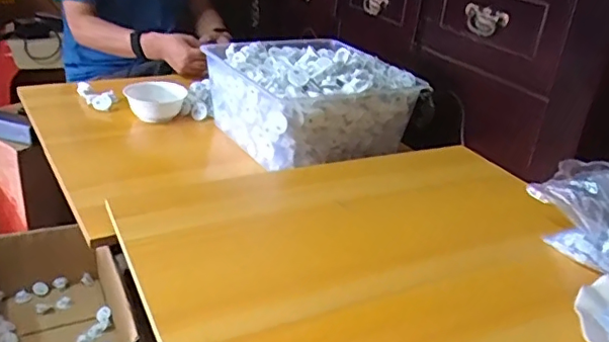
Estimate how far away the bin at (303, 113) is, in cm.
101.3
